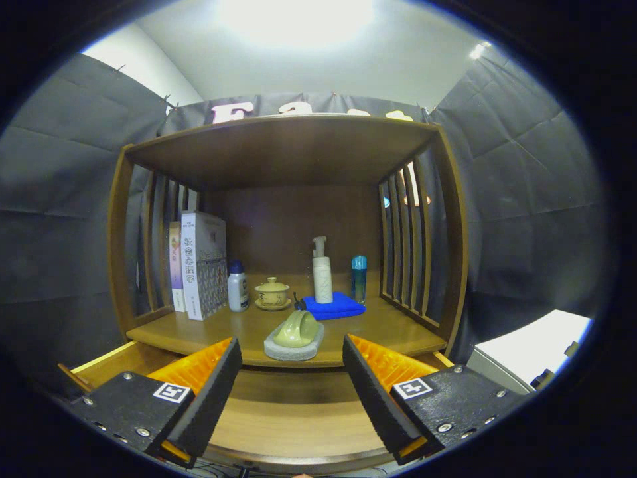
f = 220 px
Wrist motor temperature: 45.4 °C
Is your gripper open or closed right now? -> It is open.
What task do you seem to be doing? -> I seem to be reaching toward a wooden shelf to pick up or tidy the items on it, possibly the brush-like object at the front.
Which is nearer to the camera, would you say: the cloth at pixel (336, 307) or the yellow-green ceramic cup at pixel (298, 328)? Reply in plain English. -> The yellow-green ceramic cup sits closer.
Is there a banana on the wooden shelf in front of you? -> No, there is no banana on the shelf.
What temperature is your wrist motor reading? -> My wrist motor is reading 45.4 °C.
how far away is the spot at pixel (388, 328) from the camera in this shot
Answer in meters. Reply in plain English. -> About 0.35 m from the camera.
